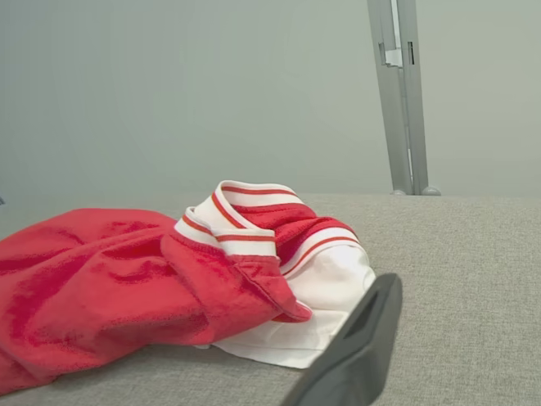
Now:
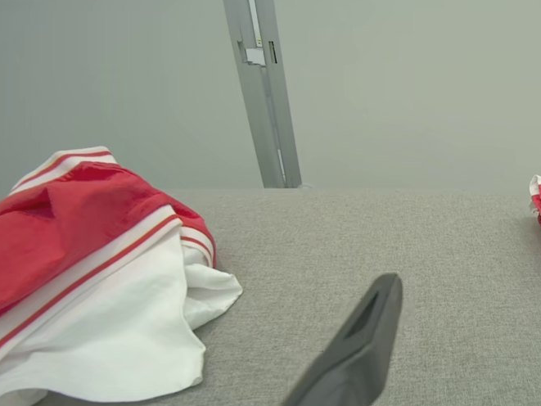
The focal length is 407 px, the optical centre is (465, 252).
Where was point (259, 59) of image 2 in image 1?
[398, 60]
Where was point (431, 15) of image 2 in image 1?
out of view
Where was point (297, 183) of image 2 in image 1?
[424, 184]
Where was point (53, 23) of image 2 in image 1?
[214, 30]
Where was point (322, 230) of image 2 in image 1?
[475, 249]
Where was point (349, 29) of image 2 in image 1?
[488, 24]
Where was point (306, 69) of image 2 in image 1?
[441, 68]
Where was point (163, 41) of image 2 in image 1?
[309, 45]
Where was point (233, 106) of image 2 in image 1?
[369, 108]
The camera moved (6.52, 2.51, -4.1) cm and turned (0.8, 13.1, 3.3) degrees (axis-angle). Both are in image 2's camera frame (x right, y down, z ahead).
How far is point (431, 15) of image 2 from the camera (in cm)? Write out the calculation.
Same point in image 1: out of view, so can't triangulate
Depth ≈ 68.6 cm
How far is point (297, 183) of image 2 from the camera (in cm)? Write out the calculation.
Same point in image 1: (424, 184)
Lens distortion: small
With the camera's turn undone = (424, 184) rotated by (-0.8, -13.1, -3.3) degrees = (322, 192)
Parallax in x = 322 − 297 = 25 px
Pixels from centre = 322 − 465 = -143 px
Depth = (focal length × move right − pixels from centre × move ahead) ÷ parallax = (407 × 6.52 − (-143) × (-4.1)) ÷ 25 = (2653.64 − 586.3) ÷ 25 = 2067.34 ÷ 25 = 82.7 cm
